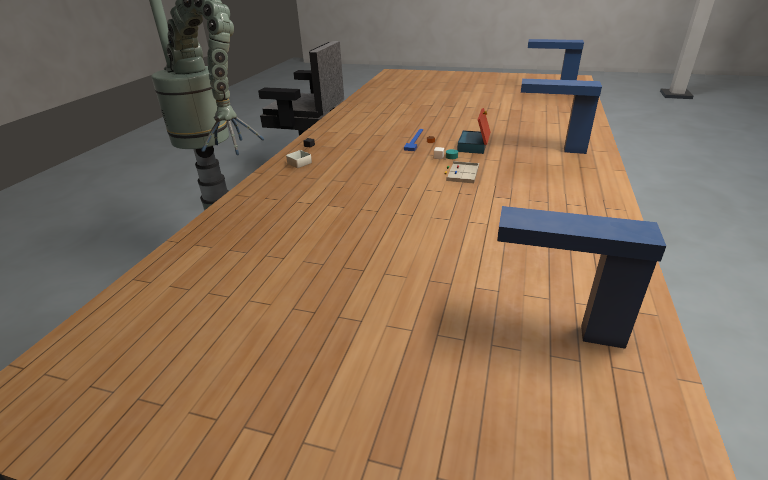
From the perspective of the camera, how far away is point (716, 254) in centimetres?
277.2

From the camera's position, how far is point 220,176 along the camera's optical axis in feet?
8.150

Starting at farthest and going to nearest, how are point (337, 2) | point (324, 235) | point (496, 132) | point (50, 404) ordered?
point (337, 2) > point (496, 132) > point (324, 235) > point (50, 404)

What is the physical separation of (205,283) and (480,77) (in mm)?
2827

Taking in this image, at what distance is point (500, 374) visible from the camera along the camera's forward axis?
3.522 ft

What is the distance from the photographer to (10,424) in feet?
3.283

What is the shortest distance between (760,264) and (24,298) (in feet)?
14.151

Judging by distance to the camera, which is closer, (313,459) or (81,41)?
(313,459)

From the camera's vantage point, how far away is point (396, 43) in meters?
7.382

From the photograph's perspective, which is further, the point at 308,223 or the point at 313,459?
the point at 308,223

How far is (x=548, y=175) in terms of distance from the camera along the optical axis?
1.984 meters

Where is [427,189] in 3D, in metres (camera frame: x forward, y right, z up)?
(1.907, 0.183, 0.213)

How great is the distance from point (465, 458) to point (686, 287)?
222.8 centimetres

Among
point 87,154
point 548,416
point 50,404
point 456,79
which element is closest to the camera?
point 548,416

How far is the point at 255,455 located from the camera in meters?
0.920

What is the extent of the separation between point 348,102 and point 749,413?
2.657 m

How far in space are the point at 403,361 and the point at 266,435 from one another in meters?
0.355

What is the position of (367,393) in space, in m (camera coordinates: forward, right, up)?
(1.040, -0.038, -0.352)

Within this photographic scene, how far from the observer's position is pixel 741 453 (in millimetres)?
1702

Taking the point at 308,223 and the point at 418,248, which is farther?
the point at 308,223

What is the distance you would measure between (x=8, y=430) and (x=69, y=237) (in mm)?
2644

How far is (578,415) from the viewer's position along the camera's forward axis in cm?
97.4

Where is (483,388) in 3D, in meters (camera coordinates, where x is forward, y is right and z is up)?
(1.041, 0.229, -0.341)
